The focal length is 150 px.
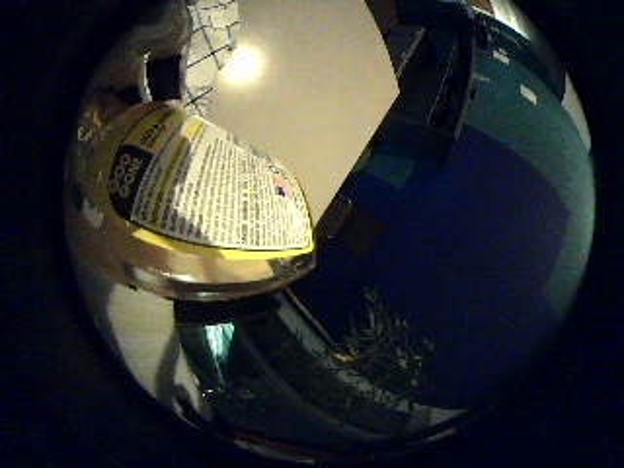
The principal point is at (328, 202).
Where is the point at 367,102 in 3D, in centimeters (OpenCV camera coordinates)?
(12.5, -31.8, 43.4)

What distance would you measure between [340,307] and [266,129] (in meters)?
2.01

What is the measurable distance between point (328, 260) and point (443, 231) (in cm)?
140.1

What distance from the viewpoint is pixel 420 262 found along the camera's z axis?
1.09m

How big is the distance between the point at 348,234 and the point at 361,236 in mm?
175

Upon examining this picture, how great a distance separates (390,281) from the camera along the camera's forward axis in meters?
1.24

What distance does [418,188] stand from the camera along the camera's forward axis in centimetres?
126.0

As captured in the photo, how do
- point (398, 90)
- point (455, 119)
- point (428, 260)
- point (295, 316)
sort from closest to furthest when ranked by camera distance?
1. point (398, 90)
2. point (455, 119)
3. point (428, 260)
4. point (295, 316)

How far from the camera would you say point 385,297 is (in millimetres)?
1224

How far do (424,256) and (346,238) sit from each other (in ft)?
2.92

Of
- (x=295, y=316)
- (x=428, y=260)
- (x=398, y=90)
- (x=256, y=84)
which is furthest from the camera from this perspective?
(x=295, y=316)

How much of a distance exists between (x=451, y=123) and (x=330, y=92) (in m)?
1.09

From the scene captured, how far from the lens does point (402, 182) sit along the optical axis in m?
1.37

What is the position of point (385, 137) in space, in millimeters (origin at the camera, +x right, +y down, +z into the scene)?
(560, -604, 1384)

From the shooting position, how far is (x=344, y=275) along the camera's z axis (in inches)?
65.77

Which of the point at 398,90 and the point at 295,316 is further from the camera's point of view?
the point at 295,316

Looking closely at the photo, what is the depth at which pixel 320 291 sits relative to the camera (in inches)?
71.59

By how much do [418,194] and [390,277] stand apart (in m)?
0.86

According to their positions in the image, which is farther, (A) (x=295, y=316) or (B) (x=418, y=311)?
(A) (x=295, y=316)

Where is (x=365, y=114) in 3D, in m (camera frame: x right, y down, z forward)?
(0.121, -0.284, 0.457)

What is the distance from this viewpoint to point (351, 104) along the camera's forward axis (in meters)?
0.39

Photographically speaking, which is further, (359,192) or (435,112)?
(359,192)

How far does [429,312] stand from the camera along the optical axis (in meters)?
0.85
